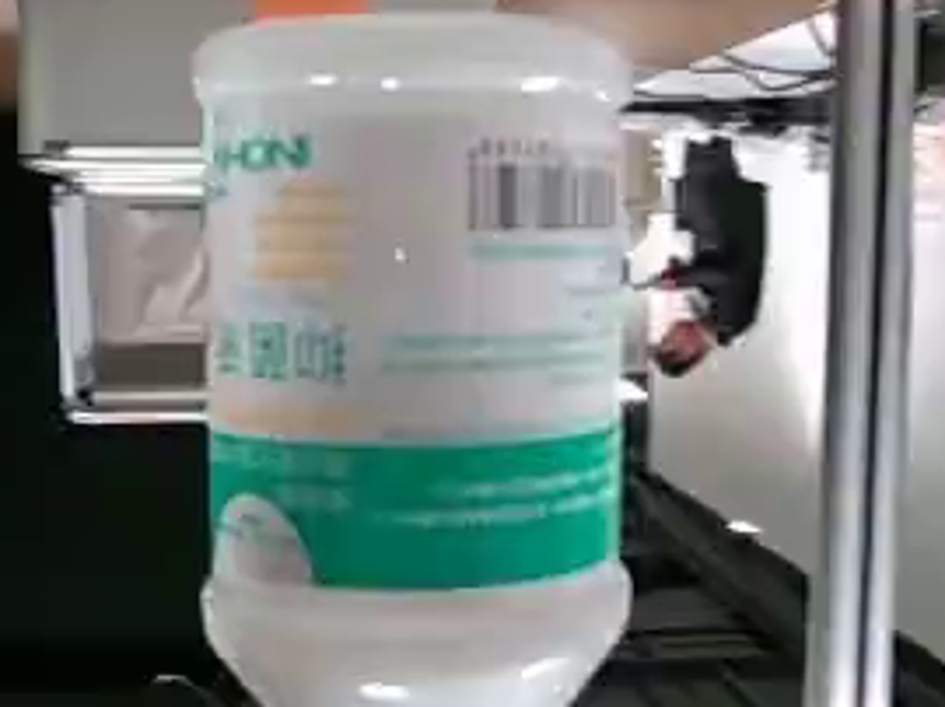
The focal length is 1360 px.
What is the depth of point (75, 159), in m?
0.70
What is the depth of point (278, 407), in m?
0.13
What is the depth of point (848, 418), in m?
0.84
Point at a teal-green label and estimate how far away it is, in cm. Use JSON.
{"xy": [341, 516], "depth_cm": 13.0}
